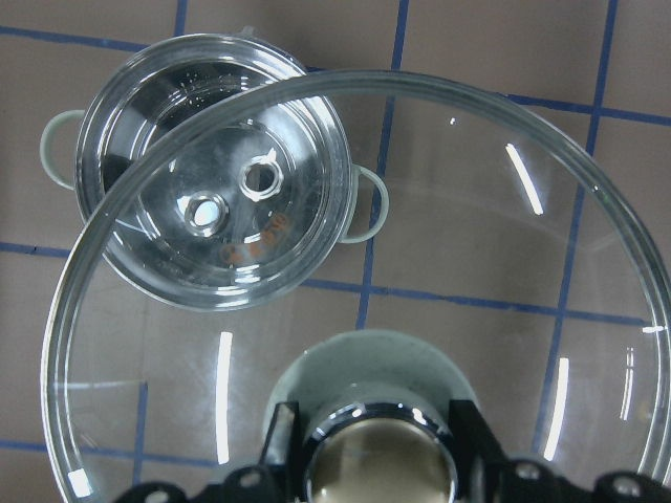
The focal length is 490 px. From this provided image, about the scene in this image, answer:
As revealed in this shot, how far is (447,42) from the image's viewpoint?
53.9 cm

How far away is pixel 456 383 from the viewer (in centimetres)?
15.0

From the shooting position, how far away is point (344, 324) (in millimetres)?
573

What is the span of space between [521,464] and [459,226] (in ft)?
1.539

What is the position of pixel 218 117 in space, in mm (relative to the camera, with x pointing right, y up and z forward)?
(-45, 50, 183)

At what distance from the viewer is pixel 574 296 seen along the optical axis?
1.894 feet

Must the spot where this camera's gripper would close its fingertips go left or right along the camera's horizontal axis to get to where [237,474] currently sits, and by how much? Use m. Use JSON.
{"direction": "left", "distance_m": 0.035}

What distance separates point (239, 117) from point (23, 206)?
1.568 feet

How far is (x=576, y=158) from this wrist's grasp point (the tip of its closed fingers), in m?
0.126

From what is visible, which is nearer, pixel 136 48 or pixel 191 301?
pixel 191 301

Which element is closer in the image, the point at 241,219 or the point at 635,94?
the point at 241,219

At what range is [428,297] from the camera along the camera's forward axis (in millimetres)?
572

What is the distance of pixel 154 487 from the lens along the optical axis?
0.104 m

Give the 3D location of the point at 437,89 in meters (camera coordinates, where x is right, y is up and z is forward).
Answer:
(0.038, 0.061, 0.184)

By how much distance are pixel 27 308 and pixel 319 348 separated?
0.537m

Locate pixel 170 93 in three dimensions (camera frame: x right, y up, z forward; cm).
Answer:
(-15.5, 14.7, 45.3)

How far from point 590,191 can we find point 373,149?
37.9 centimetres

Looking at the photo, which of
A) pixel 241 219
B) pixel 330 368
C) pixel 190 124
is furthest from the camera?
pixel 241 219

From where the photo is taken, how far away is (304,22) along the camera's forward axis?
532mm

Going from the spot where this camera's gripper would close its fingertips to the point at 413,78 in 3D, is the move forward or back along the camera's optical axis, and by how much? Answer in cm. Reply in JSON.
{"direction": "forward", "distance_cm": 2.3}

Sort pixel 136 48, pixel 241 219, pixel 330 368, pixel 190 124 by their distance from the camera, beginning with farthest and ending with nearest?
1. pixel 136 48
2. pixel 241 219
3. pixel 190 124
4. pixel 330 368

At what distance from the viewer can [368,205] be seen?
0.558 m

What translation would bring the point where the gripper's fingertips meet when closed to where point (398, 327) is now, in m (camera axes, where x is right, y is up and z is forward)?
(0.060, -0.032, 0.415)

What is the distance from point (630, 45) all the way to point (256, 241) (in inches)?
18.59

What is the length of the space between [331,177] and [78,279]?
0.922 feet

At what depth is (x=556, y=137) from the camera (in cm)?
18.8
